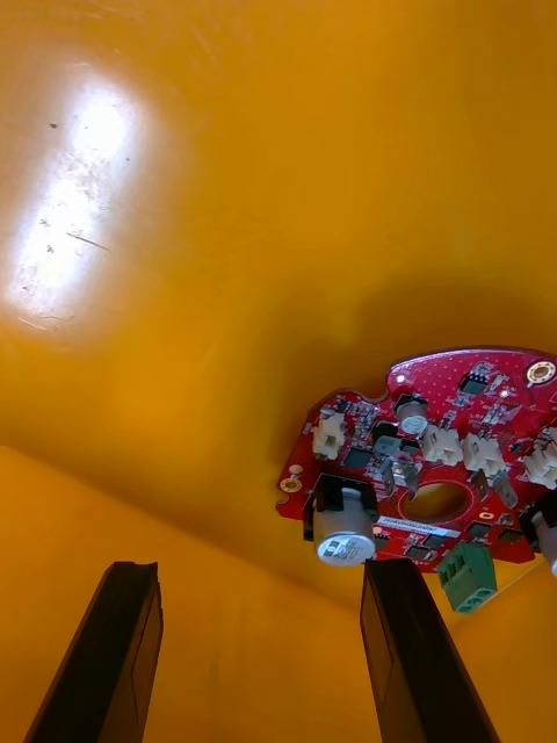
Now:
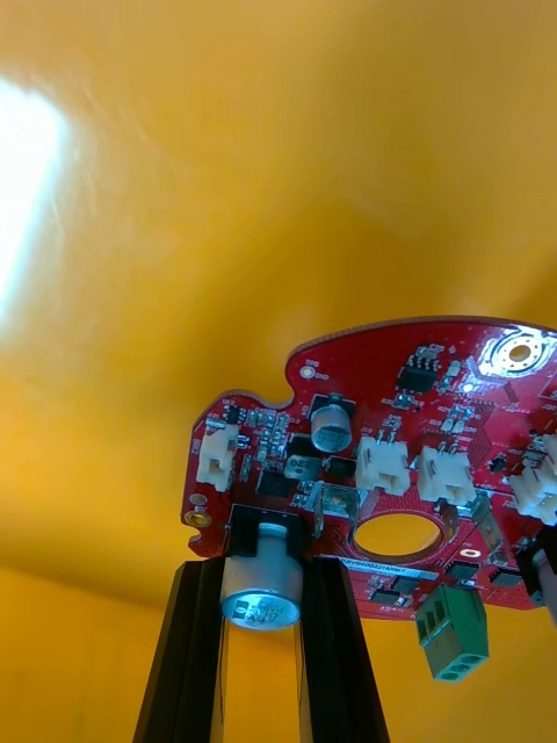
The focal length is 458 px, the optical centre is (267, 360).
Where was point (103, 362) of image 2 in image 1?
[282, 294]
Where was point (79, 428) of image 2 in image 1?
[241, 365]
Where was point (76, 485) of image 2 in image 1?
[223, 427]
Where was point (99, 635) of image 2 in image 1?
[222, 589]
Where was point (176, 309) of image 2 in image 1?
[370, 242]
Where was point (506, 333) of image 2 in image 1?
moved
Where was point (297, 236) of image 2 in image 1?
[514, 170]
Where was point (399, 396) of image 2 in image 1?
moved
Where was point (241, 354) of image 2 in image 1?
[425, 299]
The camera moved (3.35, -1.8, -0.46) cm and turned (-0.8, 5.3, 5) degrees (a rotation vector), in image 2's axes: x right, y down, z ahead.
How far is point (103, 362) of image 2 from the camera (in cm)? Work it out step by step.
In image 1: (282, 294)
Lens distortion: small
Corrected for the turn = (282, 294) rotated by (0.8, -5.3, -5) degrees = (234, 288)
Disparity in x = 234 - 103 = 131 px
Pixels from centre = 234 - 267 = -33 px
Depth = (focal length × move right - pixels from centre × move ahead) / disparity = (458 × 3.35 - (-33) × (-0.46)) / 131 = (1534.3 - 15.18) / 131 = 1519.12 / 131 = 11.6 cm
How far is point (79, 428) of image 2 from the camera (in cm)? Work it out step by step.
In image 1: (241, 365)
Lens distortion: small
Corrected for the turn = (241, 365) rotated by (0.8, -5.3, -5) degrees = (198, 363)
Disparity in x = 198 - 79 = 119 px
Pixels from centre = 198 - 267 = -69 px
Depth = (focal length × move right - pixels from centre × move ahead) / disparity = (458 × 3.35 - (-69) × (-0.46)) / 119 = (1534.3 - 31.74) / 119 = 1502.56 / 119 = 12.6 cm
